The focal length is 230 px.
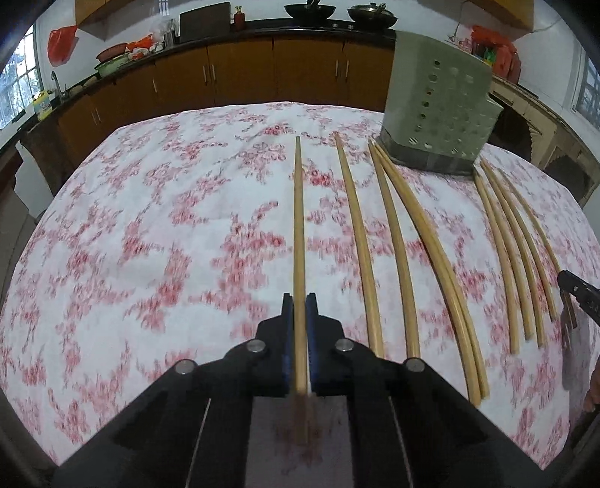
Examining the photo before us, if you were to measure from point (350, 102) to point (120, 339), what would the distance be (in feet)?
4.763

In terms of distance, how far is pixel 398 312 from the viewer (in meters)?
0.127

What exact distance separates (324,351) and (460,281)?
0.126 meters

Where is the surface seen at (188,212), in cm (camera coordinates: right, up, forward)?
(-9.1, 2.7, 17.2)

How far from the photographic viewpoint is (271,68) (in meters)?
0.997

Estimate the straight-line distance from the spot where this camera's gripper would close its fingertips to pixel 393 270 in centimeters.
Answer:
6.8

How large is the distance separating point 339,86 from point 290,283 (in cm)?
134.6

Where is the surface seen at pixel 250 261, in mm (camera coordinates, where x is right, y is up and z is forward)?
(-31, -11, 146)

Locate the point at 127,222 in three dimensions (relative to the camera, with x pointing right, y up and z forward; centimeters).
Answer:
(-15.5, 2.0, 16.5)

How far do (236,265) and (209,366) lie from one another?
83 millimetres

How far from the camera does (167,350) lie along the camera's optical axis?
0.355 feet

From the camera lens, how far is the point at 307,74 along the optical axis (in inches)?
40.59

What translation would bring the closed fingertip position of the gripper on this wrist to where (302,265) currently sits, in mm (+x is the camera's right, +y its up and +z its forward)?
(2, 22, 15)

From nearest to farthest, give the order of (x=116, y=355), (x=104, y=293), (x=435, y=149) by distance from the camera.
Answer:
(x=116, y=355), (x=104, y=293), (x=435, y=149)

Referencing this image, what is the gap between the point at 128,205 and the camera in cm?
17.8

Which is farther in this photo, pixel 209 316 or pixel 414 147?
pixel 414 147

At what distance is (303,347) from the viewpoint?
0.115 metres

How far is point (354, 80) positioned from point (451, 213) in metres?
1.258

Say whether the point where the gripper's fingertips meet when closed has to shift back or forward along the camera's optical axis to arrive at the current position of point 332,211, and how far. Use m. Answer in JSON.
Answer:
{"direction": "forward", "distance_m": 0.044}

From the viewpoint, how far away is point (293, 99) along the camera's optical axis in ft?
3.815

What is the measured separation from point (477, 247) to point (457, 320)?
81 mm

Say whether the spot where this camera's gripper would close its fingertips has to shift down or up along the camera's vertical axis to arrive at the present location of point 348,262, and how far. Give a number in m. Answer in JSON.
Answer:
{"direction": "up", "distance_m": 0.024}

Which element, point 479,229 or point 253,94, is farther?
point 253,94

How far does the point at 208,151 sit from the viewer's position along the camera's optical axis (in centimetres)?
22.8

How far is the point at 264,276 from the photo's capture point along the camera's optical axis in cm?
14.1

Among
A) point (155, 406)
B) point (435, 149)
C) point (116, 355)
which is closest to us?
point (155, 406)

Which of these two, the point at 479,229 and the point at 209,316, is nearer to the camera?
the point at 209,316
